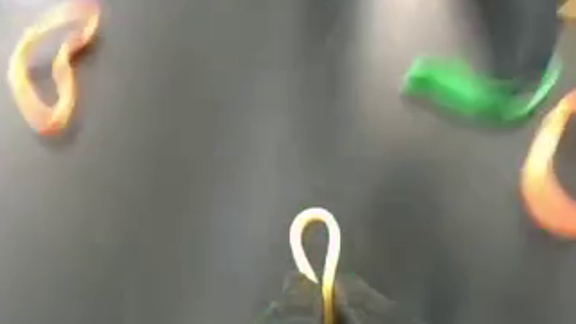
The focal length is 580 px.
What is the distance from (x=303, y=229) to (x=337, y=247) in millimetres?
18

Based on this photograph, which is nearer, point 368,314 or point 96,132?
point 368,314

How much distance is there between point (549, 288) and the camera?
215mm

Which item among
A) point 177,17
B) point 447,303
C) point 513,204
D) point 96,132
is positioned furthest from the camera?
point 177,17

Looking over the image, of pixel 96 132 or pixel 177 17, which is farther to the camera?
pixel 177 17

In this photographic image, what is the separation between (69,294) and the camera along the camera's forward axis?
0.211 metres

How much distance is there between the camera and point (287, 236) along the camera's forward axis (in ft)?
0.746

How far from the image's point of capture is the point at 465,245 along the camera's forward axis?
22.6cm

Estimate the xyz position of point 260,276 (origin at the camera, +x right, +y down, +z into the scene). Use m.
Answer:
(-0.011, 0.043, 0.216)

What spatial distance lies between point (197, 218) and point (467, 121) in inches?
5.05

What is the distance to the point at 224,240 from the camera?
0.226 metres

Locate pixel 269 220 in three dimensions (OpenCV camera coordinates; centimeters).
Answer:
(-0.8, 2.3, 23.2)

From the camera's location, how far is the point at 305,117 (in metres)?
0.267

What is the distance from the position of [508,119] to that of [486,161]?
0.092 feet

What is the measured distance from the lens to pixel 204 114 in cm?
26.7

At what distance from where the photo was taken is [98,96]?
0.897 feet

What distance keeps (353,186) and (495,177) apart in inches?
2.37

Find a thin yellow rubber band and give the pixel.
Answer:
(314, 245)
